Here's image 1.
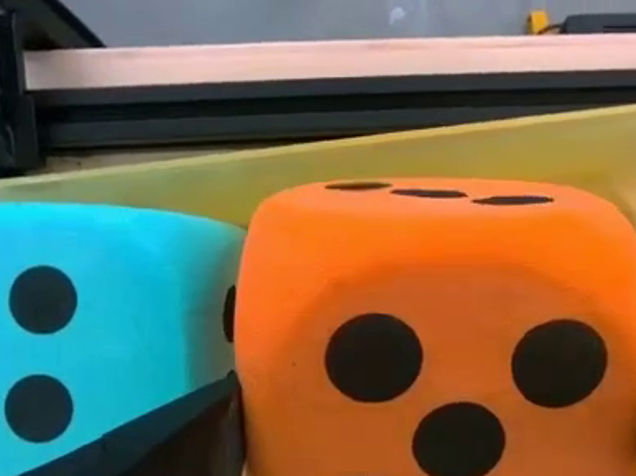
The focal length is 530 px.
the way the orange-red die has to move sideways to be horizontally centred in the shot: left.
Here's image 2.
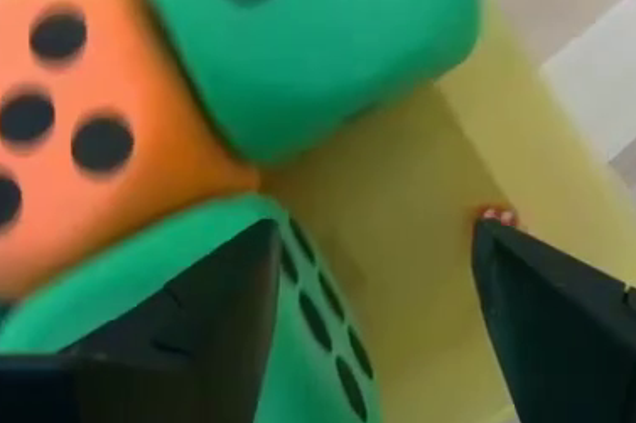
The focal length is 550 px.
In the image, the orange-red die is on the left.
